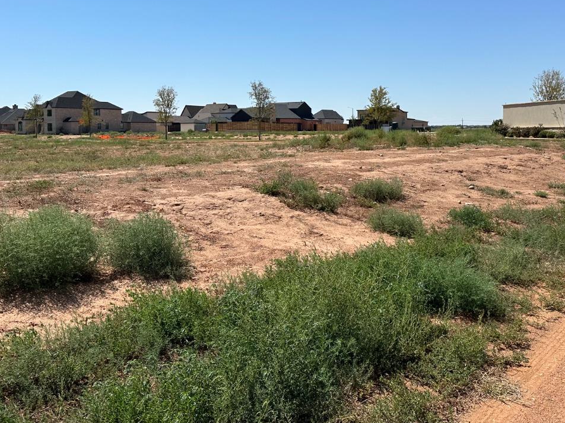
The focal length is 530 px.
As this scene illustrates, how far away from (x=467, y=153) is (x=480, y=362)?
22.5m

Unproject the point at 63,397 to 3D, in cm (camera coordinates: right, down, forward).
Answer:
(-175, 148, 451)

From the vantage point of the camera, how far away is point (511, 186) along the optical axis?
58.9 feet

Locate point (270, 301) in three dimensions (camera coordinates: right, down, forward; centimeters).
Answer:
(-11, 93, 564)

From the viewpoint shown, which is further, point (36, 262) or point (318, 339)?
point (36, 262)

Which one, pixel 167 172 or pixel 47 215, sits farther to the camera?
pixel 167 172

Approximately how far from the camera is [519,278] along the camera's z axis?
8.27 meters

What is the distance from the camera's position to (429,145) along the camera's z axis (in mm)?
32932

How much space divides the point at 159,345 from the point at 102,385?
1090 mm

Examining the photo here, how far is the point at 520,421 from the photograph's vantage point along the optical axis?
14.5 feet

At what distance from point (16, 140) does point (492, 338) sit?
60.0 m

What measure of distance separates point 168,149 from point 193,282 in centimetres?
2758

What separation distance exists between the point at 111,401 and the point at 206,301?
8.19ft

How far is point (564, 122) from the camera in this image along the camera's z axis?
48158 millimetres

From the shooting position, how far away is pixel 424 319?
6075mm

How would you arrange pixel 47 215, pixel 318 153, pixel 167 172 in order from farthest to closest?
pixel 318 153 → pixel 167 172 → pixel 47 215

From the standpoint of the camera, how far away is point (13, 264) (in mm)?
6804

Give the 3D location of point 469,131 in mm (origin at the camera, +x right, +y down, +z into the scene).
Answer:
(16522, -7044, 45621)

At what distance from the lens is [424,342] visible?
5.79 m

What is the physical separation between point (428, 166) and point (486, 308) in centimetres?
1367

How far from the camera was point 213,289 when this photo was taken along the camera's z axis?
7069 millimetres

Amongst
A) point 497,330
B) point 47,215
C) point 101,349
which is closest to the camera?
point 101,349
